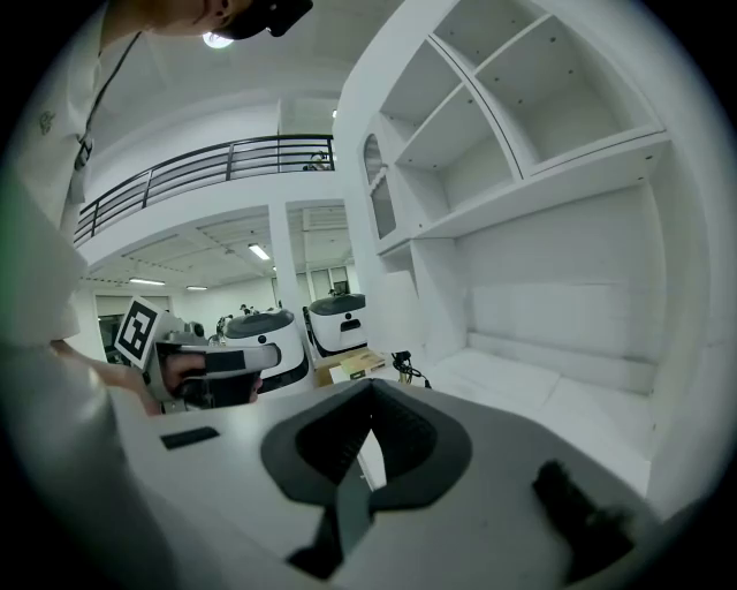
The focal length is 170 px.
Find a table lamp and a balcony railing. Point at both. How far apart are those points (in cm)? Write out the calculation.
Table lamp: at (395, 328), depth: about 36.6 cm
Balcony railing: at (278, 154), depth: about 209.6 cm
Gap across the image: about 270.0 cm
Depth gap = 209.6 - 36.6 = 173.0 cm
Total distance = sqrt(gap across the image^2 + depth gap^2) = sqrt(270.0^2 + 173.0^2) = 320.7 cm
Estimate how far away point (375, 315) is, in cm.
38.9
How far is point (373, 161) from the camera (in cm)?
73.0
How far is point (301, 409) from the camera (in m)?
0.067
